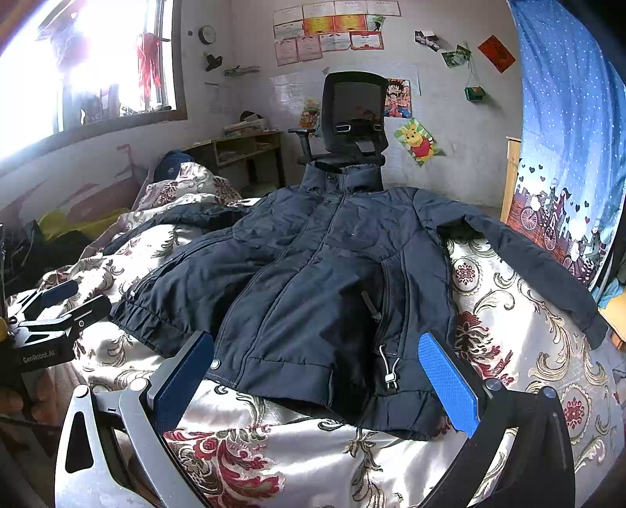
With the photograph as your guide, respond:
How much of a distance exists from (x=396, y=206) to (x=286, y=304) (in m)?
0.385

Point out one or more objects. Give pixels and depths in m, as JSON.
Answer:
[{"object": "drawcord toggle", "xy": [389, 375], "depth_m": 0.219}, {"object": "dark navy padded jacket", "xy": [325, 281], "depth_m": 0.314}]

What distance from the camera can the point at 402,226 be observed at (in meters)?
0.473

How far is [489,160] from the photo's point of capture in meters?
1.694

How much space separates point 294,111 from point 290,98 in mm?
136

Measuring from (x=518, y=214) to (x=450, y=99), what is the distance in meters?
1.495

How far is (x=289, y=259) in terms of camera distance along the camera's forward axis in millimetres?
412

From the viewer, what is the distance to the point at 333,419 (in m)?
0.192

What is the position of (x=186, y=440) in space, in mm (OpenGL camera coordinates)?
(-126, -169, -161)

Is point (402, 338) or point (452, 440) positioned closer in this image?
point (452, 440)

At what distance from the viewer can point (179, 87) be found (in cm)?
108.4

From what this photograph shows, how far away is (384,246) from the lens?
43.8 centimetres

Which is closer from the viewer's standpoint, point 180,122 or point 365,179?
point 365,179

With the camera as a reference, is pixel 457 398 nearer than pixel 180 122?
Yes

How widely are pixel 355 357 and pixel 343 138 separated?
1220 mm

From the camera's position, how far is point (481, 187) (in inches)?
72.86

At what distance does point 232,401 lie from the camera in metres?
0.206

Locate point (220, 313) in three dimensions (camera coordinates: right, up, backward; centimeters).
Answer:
(-12.2, -6.2, -28.5)
